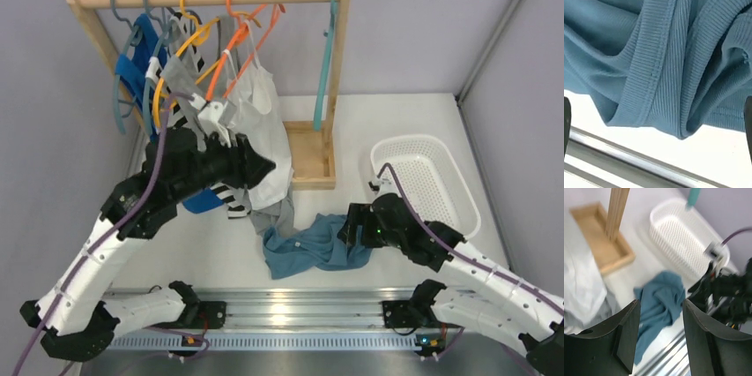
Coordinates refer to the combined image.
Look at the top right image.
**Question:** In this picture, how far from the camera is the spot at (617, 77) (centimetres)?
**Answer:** 23.2

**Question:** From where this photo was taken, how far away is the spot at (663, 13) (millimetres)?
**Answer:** 195

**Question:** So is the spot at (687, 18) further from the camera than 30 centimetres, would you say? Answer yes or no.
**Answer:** No

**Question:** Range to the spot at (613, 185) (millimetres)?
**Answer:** 329

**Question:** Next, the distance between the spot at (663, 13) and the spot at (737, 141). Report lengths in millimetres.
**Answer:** 122

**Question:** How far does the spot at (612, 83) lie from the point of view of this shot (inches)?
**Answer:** 9.2

